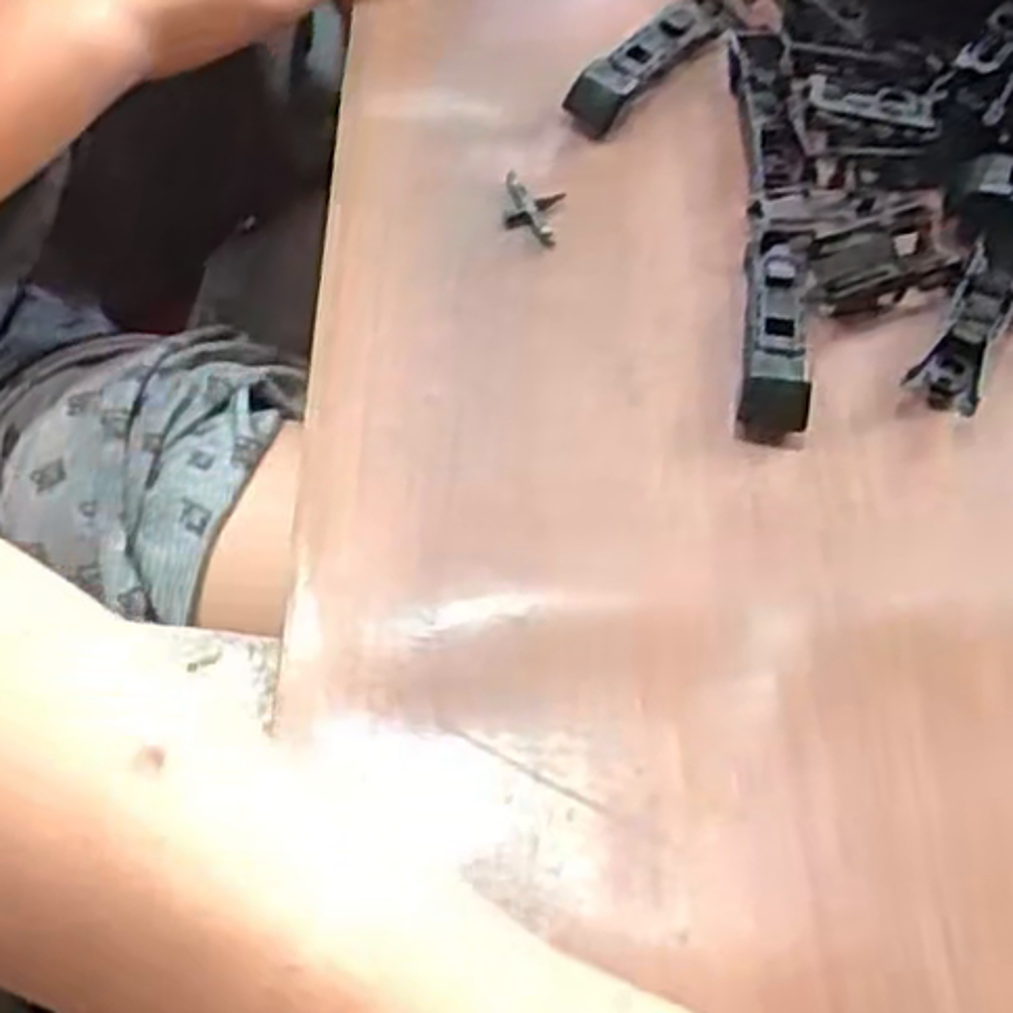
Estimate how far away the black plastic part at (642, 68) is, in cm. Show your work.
Endpoints: (572, 123), (703, 6)
True size ≈ 6.0 cm
Size in the image = sqrt((703 - 572)^2 + (123 - 6)^2) = 176 px
Focal length ≈ 1350 px
Depth = focal length * true size / size in the image = 1350 * 6.0 / 176 = 46.0 cm
